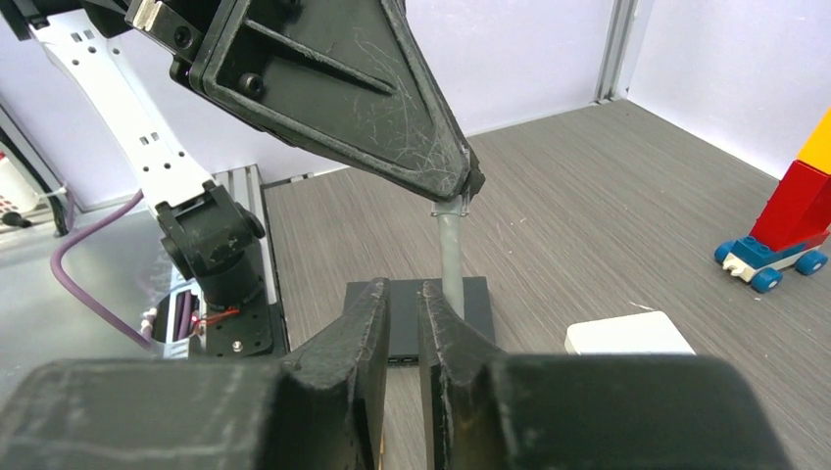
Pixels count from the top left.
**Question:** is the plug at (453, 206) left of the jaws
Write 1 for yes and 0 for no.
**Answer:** 0

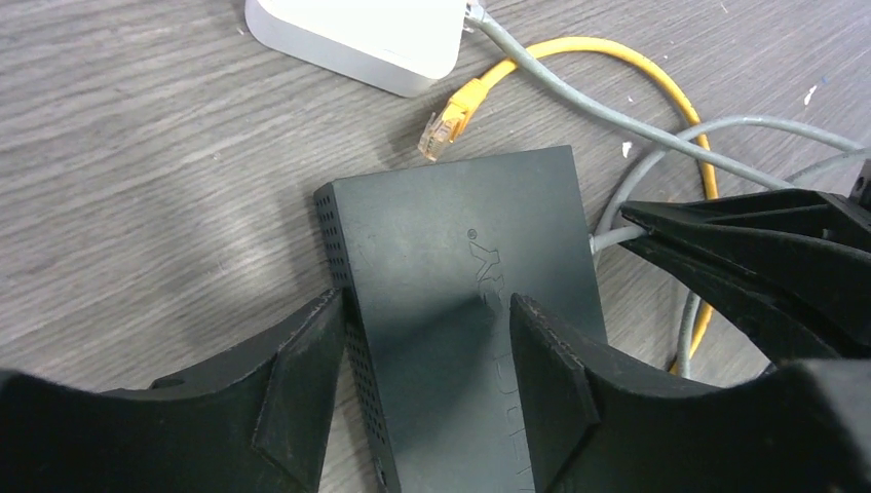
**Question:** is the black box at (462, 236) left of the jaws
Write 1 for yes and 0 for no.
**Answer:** 0

